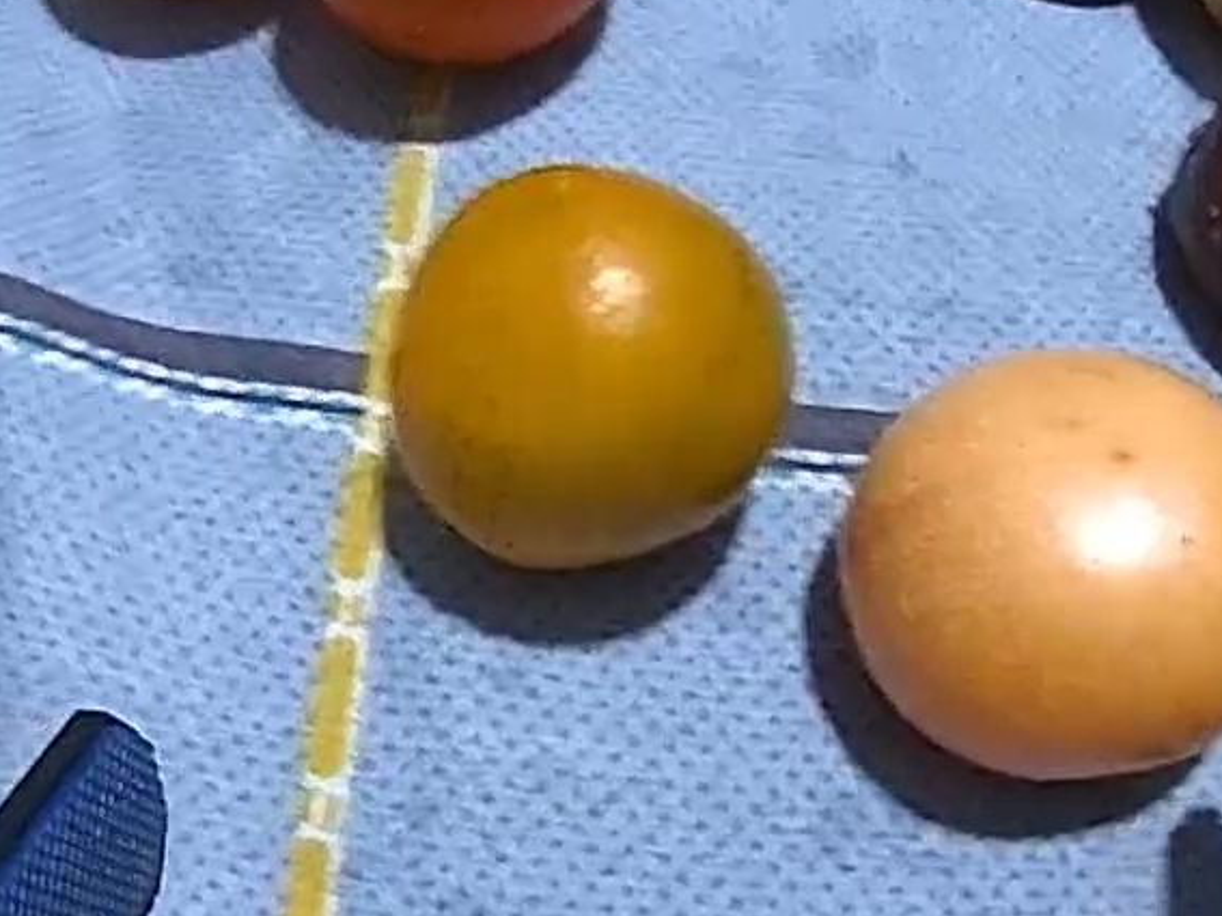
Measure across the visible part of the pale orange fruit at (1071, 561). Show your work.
Physical size ≈ 3.9 cm
Endpoints: (1071, 350), (1071, 781)
Size in pixels = 781 - 350 = 431 px
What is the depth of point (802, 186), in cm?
16.2
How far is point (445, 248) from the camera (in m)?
0.12
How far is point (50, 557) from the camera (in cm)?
12.6
